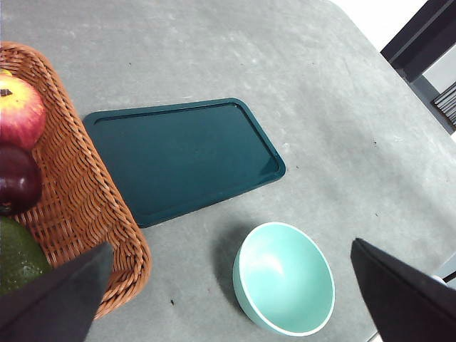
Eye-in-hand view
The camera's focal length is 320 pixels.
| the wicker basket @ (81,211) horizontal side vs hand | Left. |
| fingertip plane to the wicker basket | 18.0 cm. |
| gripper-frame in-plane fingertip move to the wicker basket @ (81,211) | Left 15.0 cm; down 7.8 cm. |
